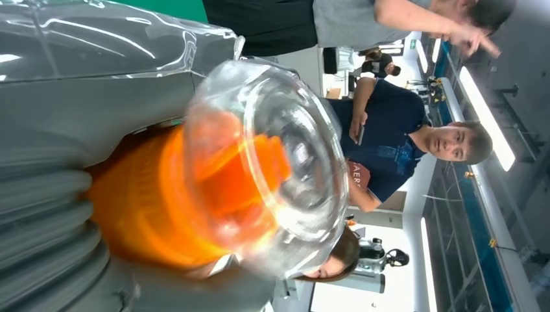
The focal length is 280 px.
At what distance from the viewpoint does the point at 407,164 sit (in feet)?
4.41

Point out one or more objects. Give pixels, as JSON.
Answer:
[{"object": "clear cap", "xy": [272, 169]}]
